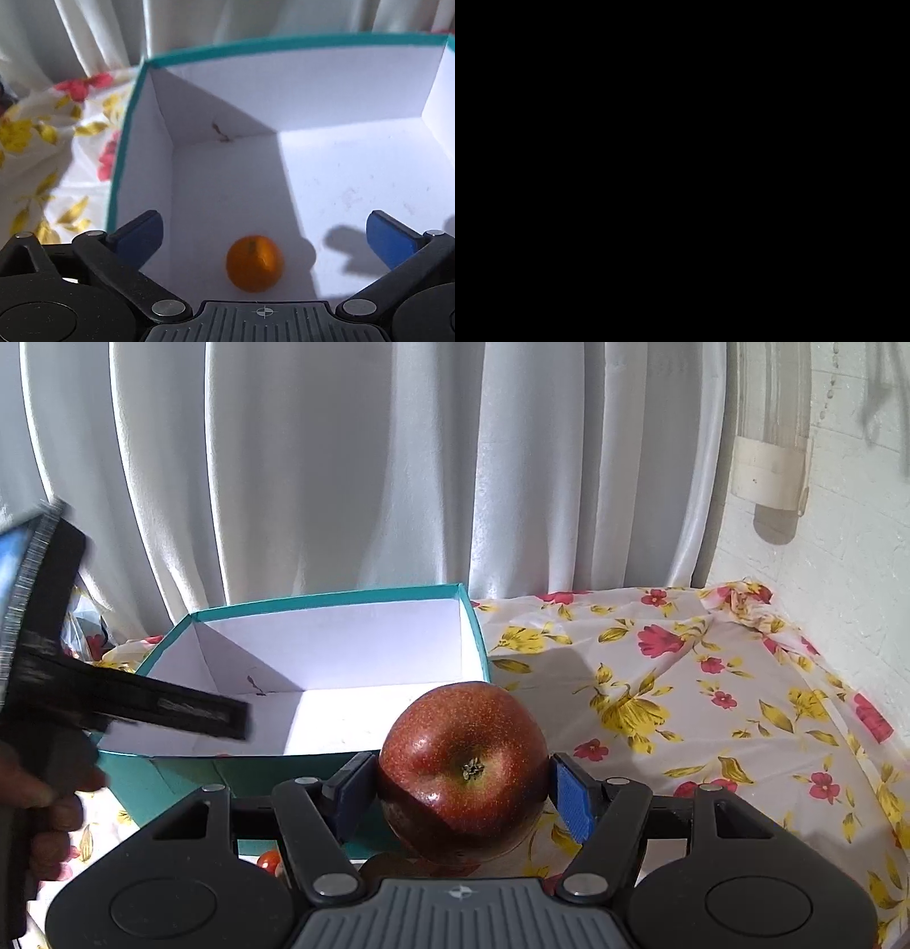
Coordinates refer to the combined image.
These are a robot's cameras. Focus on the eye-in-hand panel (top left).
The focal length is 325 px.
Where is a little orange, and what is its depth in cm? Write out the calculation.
Position in the image: (254, 262)
Endpoints: (225, 263), (284, 263)
Apparent size = 284 − 225 = 59 px
Physical size ≈ 4.1 cm
Depth = focal length × physical size / apparent size = 325 × 4.1 / 59 = 22.6 cm
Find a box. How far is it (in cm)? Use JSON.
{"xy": [349, 41], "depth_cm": 26.7}
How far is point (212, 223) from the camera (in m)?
0.27
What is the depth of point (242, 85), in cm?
28.4
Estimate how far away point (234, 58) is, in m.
0.26
